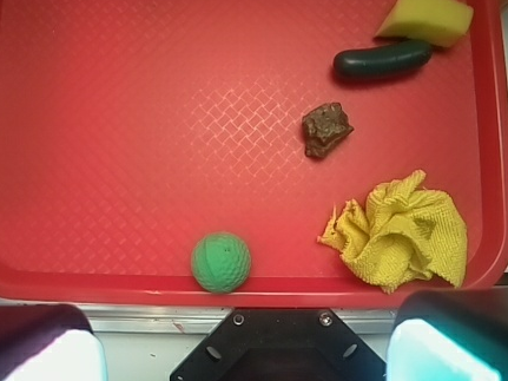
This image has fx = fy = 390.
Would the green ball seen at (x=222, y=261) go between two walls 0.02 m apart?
No.

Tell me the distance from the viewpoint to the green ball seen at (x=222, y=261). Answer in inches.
10.0 in.

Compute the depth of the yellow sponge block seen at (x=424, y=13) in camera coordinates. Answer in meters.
0.266 m.

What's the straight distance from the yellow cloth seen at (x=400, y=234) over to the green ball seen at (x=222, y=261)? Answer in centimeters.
11.9 cm.

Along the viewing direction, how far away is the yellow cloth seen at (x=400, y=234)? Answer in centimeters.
25.4 cm.

